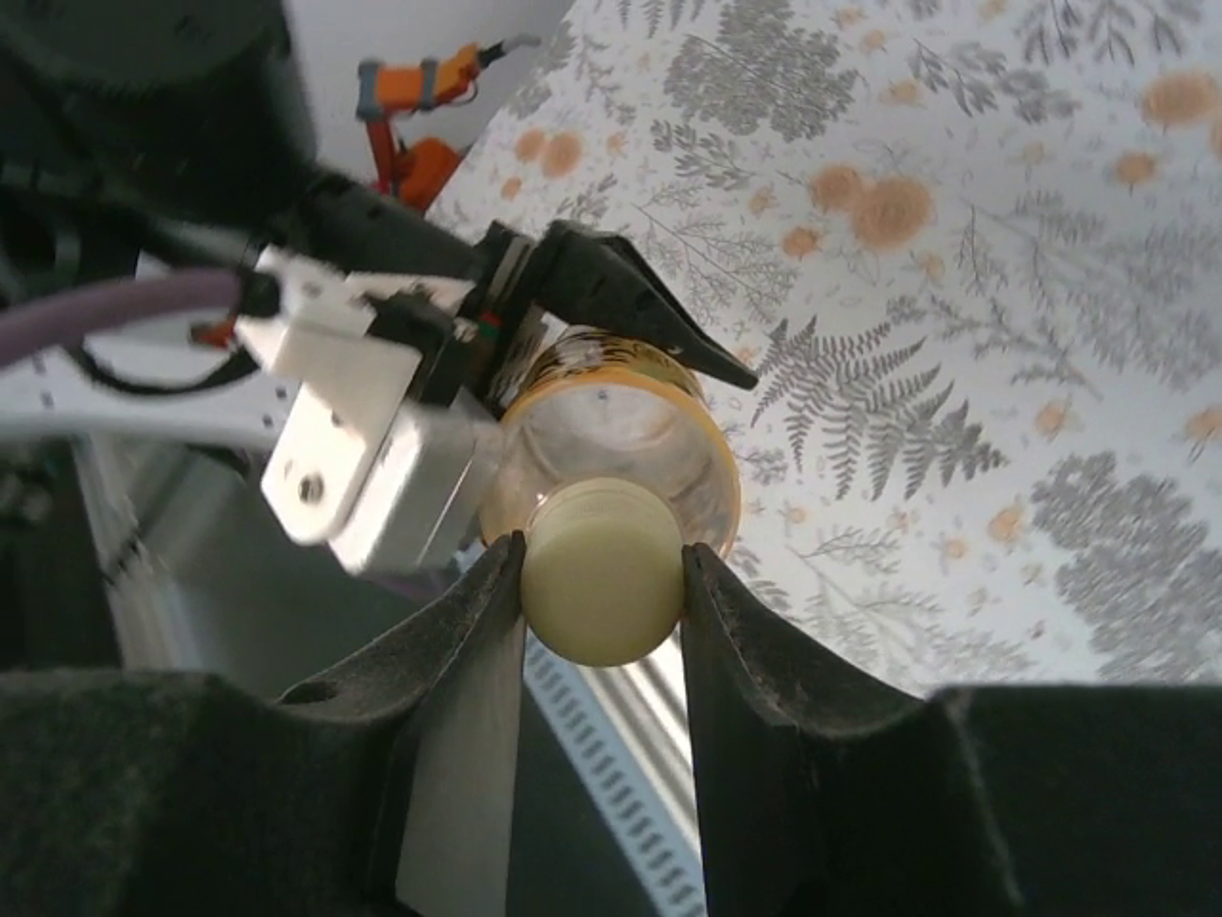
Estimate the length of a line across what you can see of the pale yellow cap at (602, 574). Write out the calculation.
Real size ≈ 3.4 cm
Endpoints: (602, 478), (602, 667)
Size in pixels = 667 - 478 = 189 px
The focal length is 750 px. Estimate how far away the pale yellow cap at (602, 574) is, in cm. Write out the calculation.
Distance from the camera = focal length · real size / size in pixels = 750 · 3.4 / 189 = 13.5 cm
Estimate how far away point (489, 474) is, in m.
0.17
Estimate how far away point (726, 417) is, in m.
0.48
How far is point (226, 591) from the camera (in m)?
0.77
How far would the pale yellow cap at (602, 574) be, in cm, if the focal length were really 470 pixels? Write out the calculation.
Distance from the camera = focal length · real size / size in pixels = 470 · 3.4 / 189 = 8.5 cm
